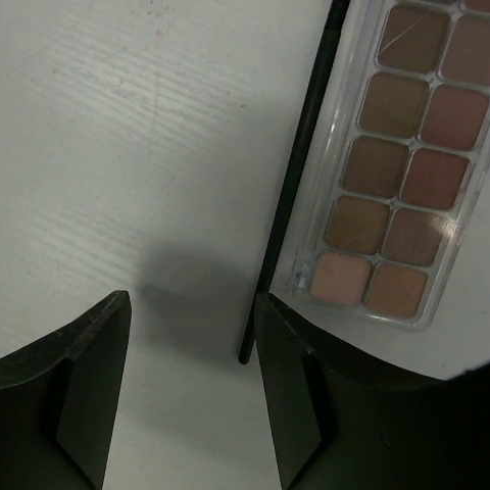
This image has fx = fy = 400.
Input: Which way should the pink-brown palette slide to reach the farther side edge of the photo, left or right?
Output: left
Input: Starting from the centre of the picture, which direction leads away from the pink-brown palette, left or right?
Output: left
